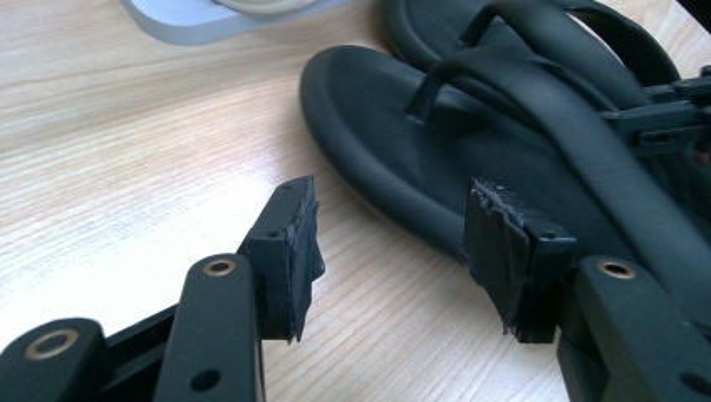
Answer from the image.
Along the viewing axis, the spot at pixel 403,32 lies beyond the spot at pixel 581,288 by 15.3 cm.
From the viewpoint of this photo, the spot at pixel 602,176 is 13.0 cm away.
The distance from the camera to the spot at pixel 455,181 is 17.6 cm.
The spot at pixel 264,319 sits 7.8 cm from the camera.
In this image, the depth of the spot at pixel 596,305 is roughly 6.3 cm.
